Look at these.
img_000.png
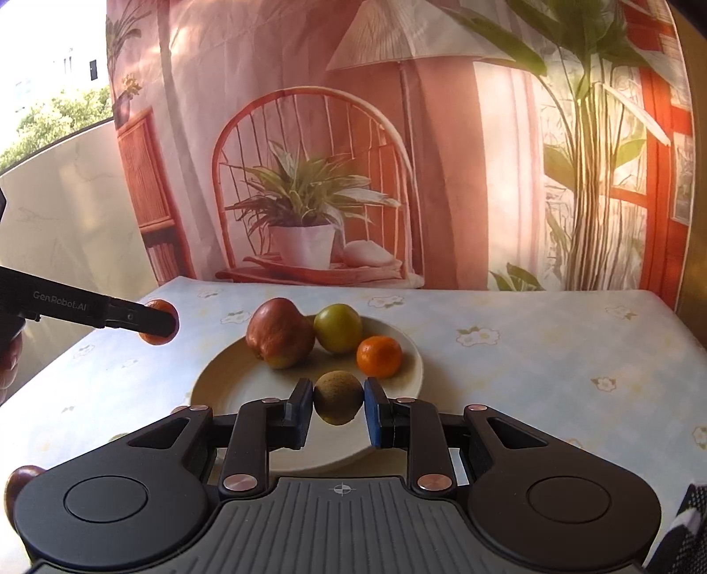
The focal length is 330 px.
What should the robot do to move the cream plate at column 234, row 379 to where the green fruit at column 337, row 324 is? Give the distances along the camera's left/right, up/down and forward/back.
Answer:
right 0.098m, up 0.053m and forward 0.002m
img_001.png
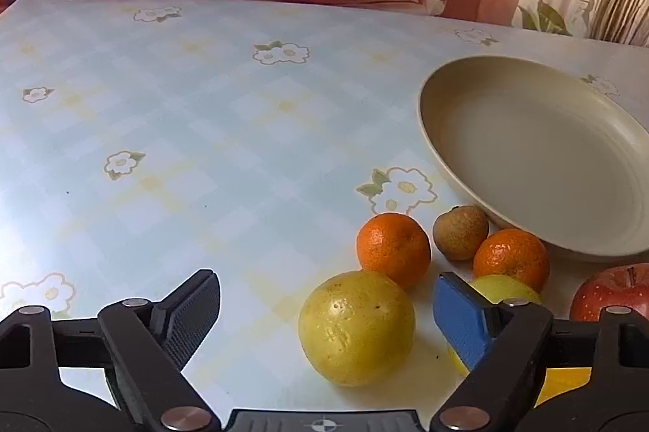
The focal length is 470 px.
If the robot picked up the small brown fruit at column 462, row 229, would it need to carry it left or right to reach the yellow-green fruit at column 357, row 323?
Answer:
left
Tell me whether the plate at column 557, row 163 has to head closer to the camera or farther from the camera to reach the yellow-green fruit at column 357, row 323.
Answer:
closer
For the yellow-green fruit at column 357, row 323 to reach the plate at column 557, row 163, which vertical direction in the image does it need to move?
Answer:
up
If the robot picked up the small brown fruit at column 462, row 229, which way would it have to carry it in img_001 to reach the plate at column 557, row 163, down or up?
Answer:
up
